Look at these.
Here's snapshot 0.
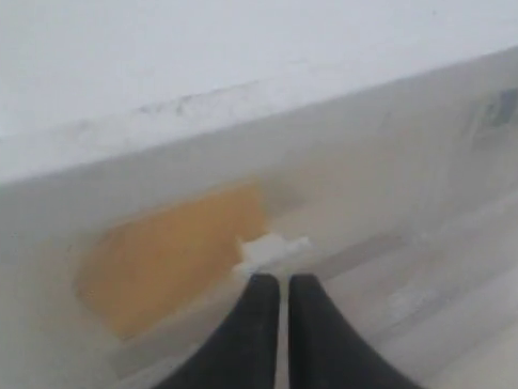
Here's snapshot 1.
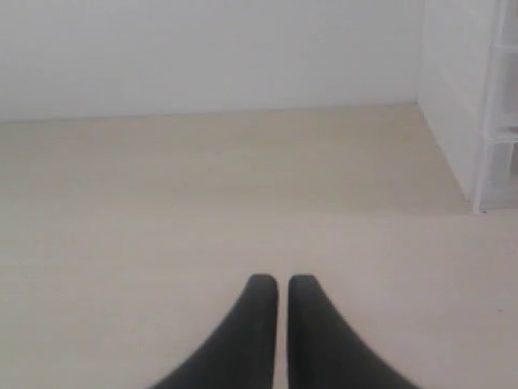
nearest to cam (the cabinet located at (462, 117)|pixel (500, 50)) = pixel (500, 50)
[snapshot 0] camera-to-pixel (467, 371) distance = 36.8 centimetres
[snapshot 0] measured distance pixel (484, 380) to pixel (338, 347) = 33.1 centimetres
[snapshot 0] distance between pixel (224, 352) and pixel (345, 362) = 2.0 centimetres
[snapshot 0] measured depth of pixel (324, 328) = 9.0 centimetres
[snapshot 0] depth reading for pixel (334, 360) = 7.9 centimetres
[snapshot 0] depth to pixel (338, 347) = 8.3 centimetres
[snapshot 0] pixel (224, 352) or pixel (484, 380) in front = pixel (224, 352)
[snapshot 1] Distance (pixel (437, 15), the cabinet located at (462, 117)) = 14.7 centimetres
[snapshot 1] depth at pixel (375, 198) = 51.4 centimetres
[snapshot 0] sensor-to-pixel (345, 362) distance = 7.9 centimetres
